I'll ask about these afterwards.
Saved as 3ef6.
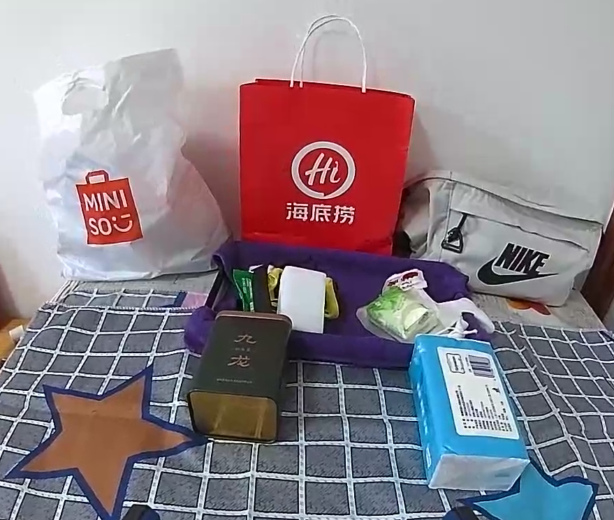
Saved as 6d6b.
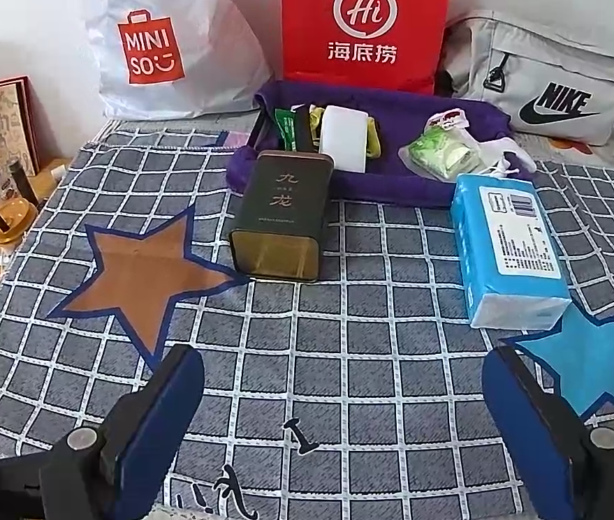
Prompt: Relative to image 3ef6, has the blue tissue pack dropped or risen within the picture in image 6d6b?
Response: risen

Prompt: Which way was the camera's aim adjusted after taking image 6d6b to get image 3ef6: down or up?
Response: up

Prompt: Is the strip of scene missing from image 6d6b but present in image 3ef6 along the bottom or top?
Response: top

